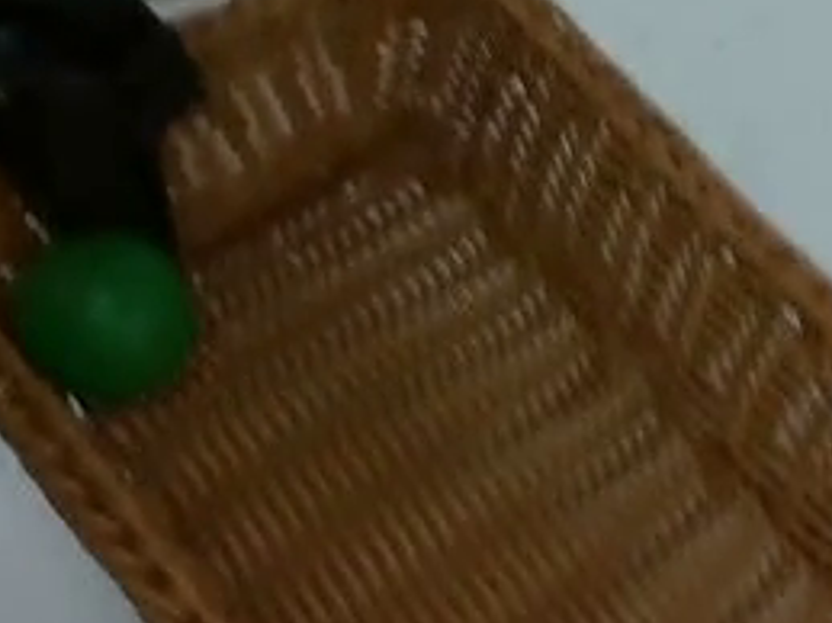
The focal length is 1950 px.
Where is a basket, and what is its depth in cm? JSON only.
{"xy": [522, 396], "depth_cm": 56.8}
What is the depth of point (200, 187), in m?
0.569
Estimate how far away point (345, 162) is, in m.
0.608
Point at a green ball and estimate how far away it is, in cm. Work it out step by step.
Position in the image: (101, 309)
Endpoints: (67, 242), (143, 394)
Size in pixels = sqrt((143 - 67)^2 + (394 - 242)^2) = 170 px
Actual size: about 4.5 cm
Distance from the camera = focal length * actual size / size in pixels = 1950 * 4.5 / 170 = 51.6 cm
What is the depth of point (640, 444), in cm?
56.2
